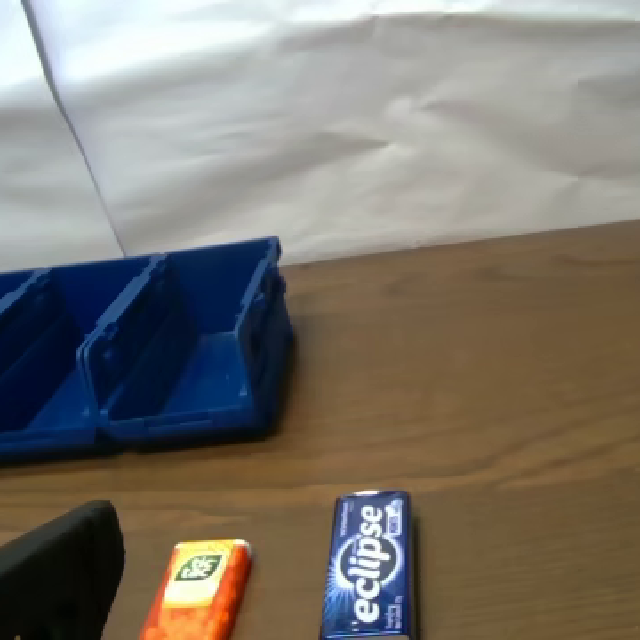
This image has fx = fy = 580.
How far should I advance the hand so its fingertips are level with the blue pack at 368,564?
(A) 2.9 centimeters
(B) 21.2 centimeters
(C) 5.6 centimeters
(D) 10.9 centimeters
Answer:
(D) 10.9 centimeters
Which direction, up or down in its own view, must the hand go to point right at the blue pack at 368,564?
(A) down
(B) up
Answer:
(A) down
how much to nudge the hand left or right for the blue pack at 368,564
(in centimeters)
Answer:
left 1.8 centimeters
